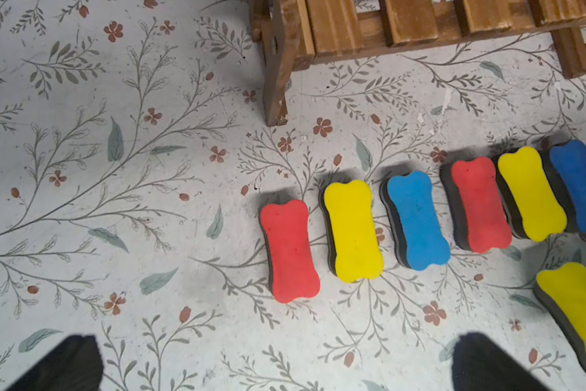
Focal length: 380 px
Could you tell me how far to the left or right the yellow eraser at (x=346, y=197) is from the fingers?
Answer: 0.061 metres to the right
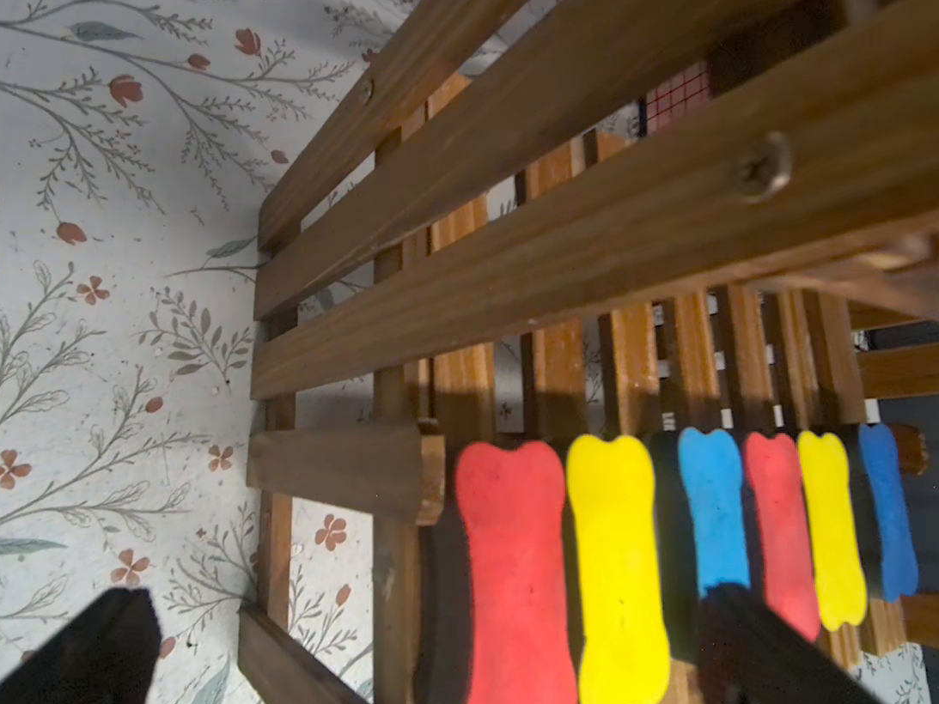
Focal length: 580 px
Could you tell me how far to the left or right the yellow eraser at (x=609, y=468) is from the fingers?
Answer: 0.058 metres to the right
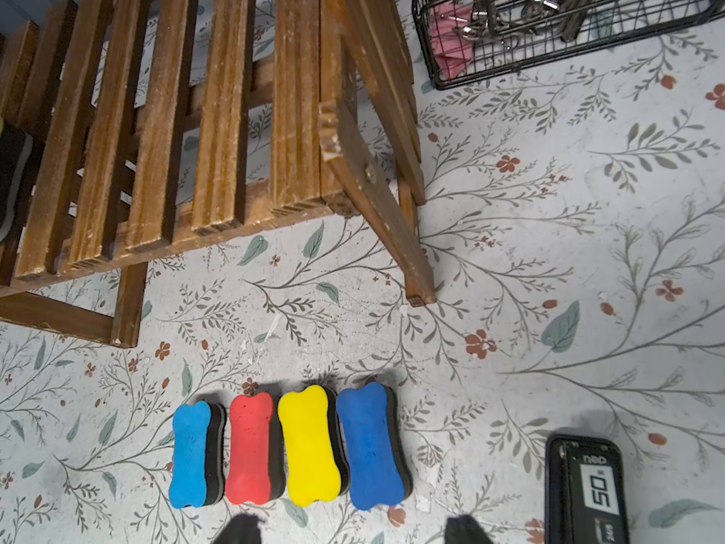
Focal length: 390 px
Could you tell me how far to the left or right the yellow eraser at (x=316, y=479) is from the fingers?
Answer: 0.027 metres to the left
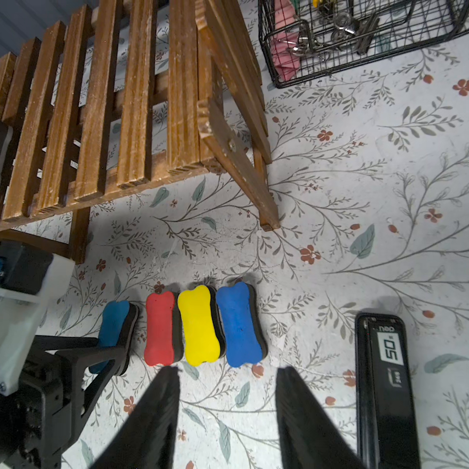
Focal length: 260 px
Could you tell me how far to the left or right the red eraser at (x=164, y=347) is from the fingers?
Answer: 0.070 metres to the left
